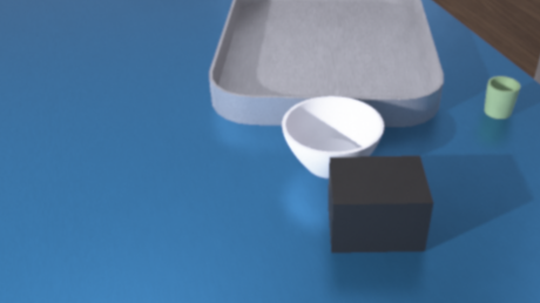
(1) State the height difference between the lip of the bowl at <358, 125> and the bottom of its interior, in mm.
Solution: 39
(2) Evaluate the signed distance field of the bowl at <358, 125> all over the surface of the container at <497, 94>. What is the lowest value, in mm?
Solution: 147
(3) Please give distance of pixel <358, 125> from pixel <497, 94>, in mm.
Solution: 162
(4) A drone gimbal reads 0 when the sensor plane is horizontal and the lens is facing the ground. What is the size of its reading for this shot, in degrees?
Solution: 53
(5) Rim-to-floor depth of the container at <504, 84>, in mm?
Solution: 31
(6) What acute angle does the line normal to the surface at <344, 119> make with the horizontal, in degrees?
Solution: 25
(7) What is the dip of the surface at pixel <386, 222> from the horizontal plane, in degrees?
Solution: 90
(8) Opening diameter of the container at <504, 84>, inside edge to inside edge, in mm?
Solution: 30
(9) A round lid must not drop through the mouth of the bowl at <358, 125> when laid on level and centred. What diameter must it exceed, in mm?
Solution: 92
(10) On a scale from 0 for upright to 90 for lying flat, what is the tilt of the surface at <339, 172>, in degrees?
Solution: 90
